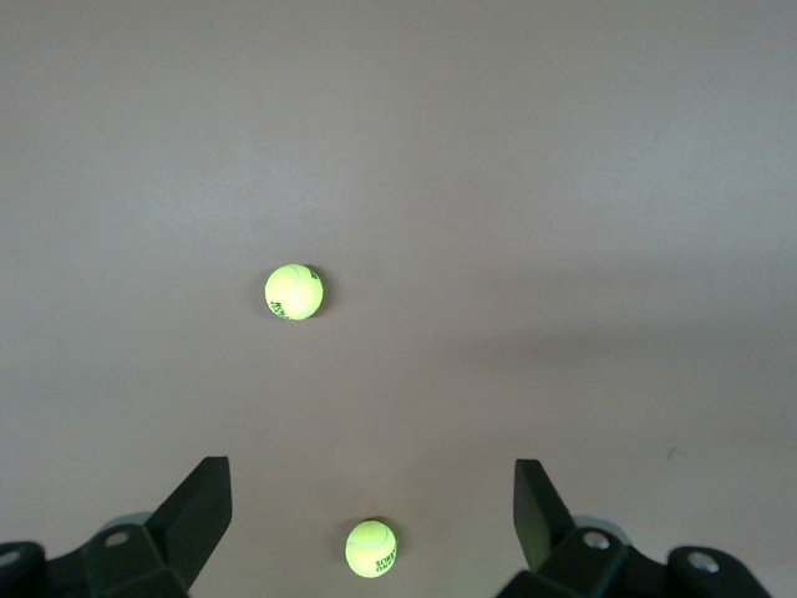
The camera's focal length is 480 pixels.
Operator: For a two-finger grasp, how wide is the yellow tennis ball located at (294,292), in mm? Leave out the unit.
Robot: 67
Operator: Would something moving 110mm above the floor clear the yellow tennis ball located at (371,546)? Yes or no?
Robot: Yes.
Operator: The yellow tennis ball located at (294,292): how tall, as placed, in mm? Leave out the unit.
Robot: 58
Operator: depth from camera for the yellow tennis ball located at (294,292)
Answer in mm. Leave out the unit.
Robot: 563
